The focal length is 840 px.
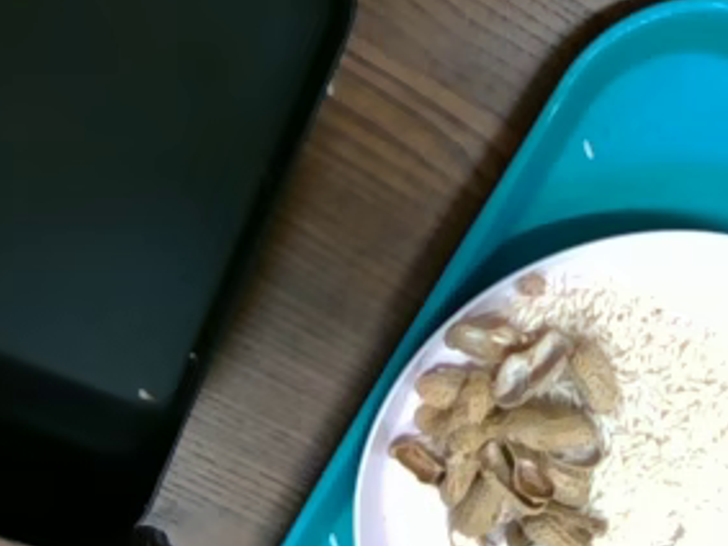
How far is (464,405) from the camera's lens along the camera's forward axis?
24.8 centimetres

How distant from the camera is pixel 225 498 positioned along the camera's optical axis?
0.937 ft

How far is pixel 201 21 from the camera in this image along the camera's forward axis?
0.790ft

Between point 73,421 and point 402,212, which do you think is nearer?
point 402,212

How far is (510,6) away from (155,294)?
13.5 centimetres

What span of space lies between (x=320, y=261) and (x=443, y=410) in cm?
5.9

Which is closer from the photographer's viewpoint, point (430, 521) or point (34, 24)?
point (34, 24)

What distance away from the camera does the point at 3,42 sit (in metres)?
0.247

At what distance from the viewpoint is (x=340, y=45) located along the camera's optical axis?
0.222 m

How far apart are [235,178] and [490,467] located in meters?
0.112

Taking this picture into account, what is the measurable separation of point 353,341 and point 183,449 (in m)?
0.067

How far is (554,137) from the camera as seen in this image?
0.234m

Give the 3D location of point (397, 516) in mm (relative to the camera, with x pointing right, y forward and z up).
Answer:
(12, 271, -78)

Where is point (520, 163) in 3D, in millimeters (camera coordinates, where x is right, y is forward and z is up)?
(44, 229, 30)

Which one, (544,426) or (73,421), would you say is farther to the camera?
(73,421)

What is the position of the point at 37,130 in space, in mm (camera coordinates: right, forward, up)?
(-90, 253, 40)

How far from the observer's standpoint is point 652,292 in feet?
0.803

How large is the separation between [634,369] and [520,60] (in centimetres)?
9.8

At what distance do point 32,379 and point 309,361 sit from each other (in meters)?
0.084

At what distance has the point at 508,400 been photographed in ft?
0.807

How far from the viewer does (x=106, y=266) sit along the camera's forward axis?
0.864 feet
